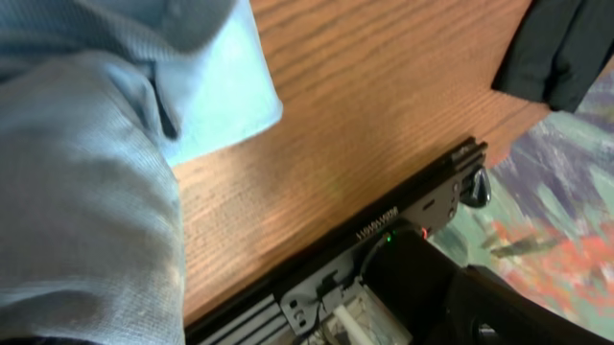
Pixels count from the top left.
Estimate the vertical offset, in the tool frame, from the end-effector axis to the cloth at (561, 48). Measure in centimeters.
5.5 cm up
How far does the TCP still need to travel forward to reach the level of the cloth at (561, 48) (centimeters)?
25.8 cm
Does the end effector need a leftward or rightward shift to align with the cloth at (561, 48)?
right
